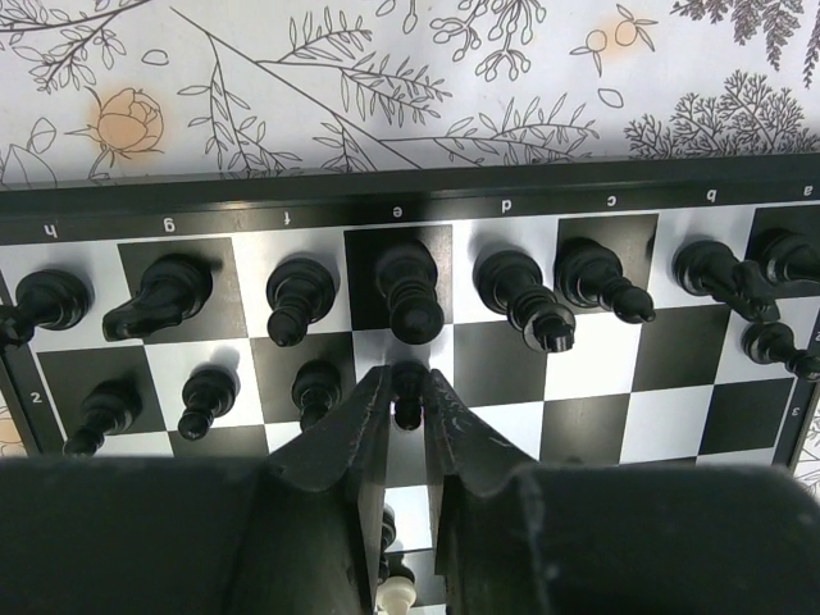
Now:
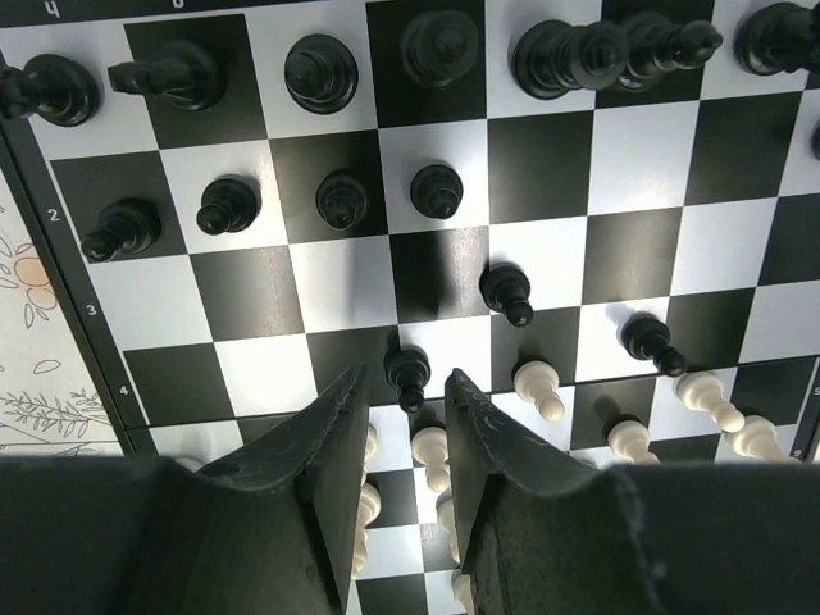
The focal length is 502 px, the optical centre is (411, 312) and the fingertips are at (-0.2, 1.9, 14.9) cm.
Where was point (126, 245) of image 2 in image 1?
[107, 433]
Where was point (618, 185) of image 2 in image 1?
[571, 376]
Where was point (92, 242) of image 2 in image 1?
[74, 445]
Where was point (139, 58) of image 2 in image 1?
[129, 270]
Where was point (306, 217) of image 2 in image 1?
[282, 401]
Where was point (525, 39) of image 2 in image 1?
[489, 266]
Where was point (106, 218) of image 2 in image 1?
[89, 409]
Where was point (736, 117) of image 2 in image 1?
[675, 322]
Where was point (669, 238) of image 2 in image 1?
[618, 418]
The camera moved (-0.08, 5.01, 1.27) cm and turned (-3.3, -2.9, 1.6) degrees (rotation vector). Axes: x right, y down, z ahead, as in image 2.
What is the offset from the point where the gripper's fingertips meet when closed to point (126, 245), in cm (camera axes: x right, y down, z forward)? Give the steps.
Match in image 1: (107, 433)
Lens distortion: small
Corrected for the turn = (107, 433) rotated by (3.3, 2.9, -1.6) degrees = (147, 408)
Disparity in y = 408 - 245 = 163 px
Pixels from centre = 408 - 312 = 96 px
Depth = (focal length * move down - pixels from centre * move ahead) / disparity = (502 * 5.01 - 96 * 1.27) / 163 = (2515.02 - 121.92) / 163 = 2393.1 / 163 = 14.7 cm
Right of the camera ~ -8.5 cm
Down from the camera ~ -2.0 cm
Offset = (right, down, depth) - fingertips = (-8.5, -2.0, 14.7) - (-0.2, 1.9, 14.9) = (-8.3, -3.9, -0.2) cm
Between the fingers? no
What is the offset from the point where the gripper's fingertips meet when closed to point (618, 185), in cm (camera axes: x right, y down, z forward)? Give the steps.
Match in image 1: (571, 376)
Lens distortion: small
Corrected for the turn = (571, 376) rotated by (3.3, 2.9, -1.6) degrees = (600, 343)
Disparity in y = 343 - 185 = 158 px
Pixels from centre = 343 - 312 = 31 px
Depth = (focal length * move down - pixels from centre * move ahead) / disparity = (502 * 5.01 - 31 * 1.27) / 158 = (2515.02 - 39.37) / 158 = 2475.65 / 158 = 15.7 cm
Right of the camera = (x - centre x) * depth / focal length = (618 - 411) * 15.7 / 502 = 6.5 cm
Down from the camera = (y - centre y) * depth / focal length = (185 - 312) * 15.7 / 502 = -4.0 cm
Offset = (right, down, depth) - fingertips = (6.5, -4.0, 15.7) - (-0.2, 1.9, 14.9) = (6.7, -5.9, 0.8) cm
Between the fingers? no
